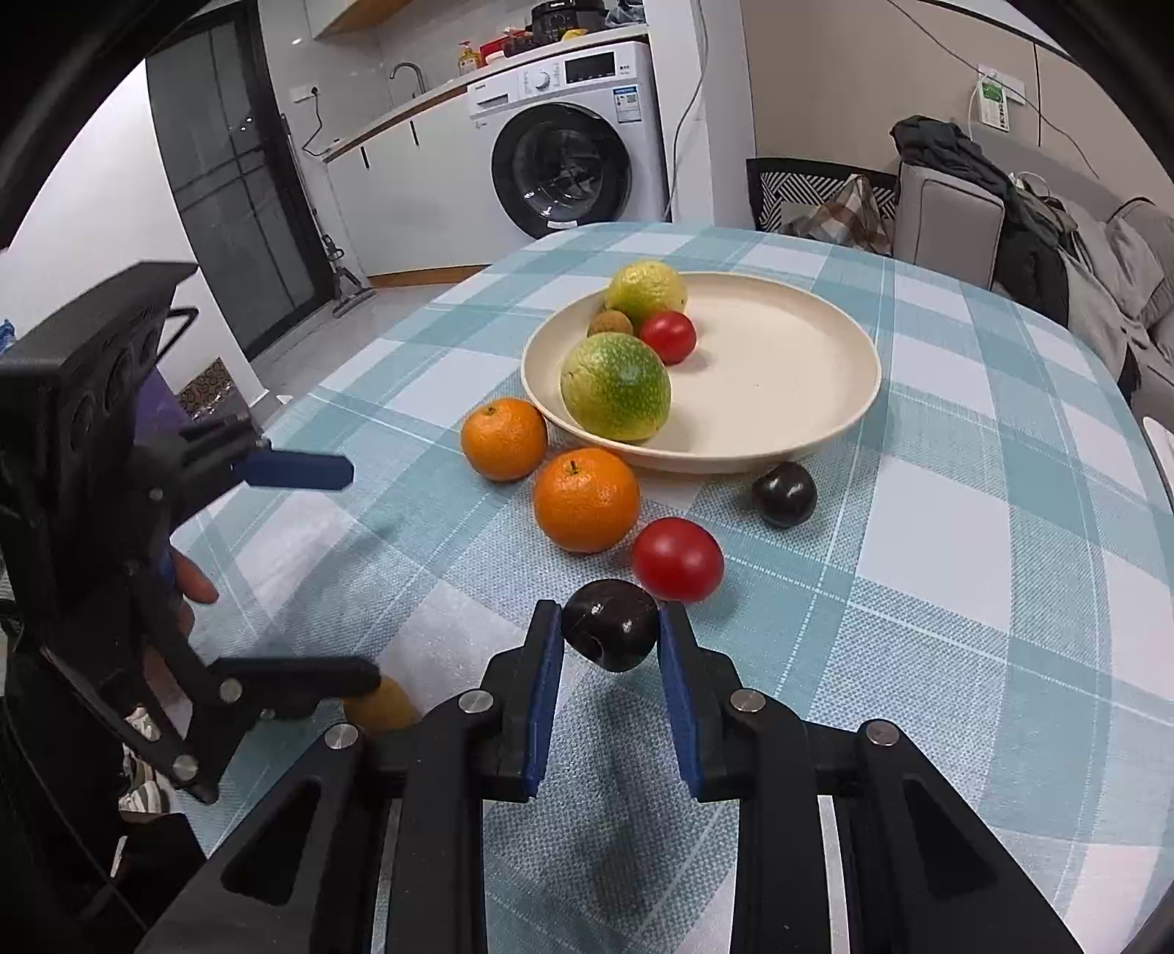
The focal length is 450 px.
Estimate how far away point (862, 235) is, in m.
1.102
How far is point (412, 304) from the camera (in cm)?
172.0
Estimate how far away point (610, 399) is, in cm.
18.4
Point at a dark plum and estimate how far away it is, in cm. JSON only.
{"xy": [611, 635], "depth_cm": 11.5}
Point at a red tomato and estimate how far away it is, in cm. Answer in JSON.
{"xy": [677, 560], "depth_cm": 14.3}
